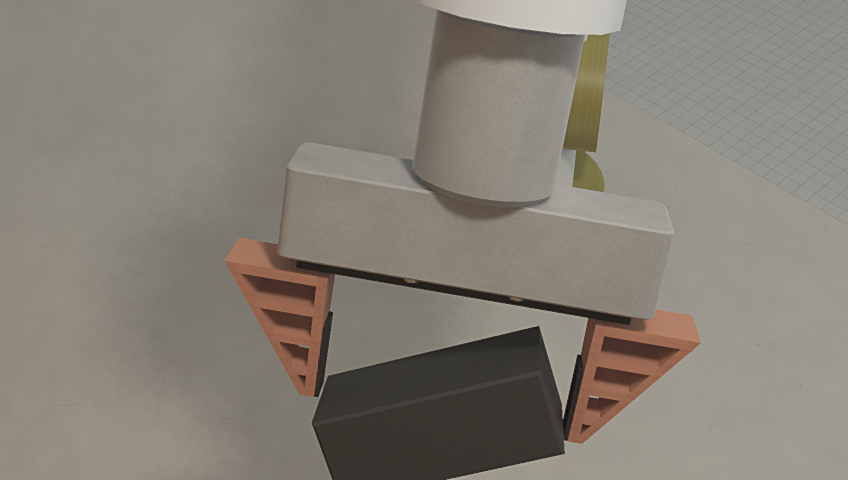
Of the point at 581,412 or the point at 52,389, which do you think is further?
the point at 52,389

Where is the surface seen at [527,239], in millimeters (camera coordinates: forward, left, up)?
(365, -32, 0)

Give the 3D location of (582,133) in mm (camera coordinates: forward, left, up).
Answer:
(799, -107, 72)

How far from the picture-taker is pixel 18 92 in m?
1.025

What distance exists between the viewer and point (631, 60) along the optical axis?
2527 mm

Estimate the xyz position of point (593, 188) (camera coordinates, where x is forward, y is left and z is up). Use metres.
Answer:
(0.878, -0.125, 0.038)

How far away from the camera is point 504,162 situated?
35.0cm

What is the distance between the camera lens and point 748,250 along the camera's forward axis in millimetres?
880

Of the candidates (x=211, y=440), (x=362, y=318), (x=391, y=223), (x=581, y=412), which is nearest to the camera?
(x=391, y=223)

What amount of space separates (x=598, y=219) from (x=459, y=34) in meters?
0.071

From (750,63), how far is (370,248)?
7.515 feet

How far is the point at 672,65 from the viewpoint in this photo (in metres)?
2.513

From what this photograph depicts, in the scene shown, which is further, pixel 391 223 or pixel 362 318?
pixel 362 318

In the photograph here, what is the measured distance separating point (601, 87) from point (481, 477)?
26.5 cm

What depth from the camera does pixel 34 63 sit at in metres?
1.055

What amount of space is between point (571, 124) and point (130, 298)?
1.102ft

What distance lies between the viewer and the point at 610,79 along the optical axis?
97.61 inches

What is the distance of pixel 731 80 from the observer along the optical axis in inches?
97.38

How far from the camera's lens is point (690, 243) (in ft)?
2.905

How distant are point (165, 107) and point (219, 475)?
1.259 feet

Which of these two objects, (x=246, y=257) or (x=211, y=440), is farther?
(x=211, y=440)

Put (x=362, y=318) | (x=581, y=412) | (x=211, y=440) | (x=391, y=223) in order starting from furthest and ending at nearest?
1. (x=362, y=318)
2. (x=211, y=440)
3. (x=581, y=412)
4. (x=391, y=223)

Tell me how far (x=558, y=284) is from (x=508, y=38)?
0.263 feet
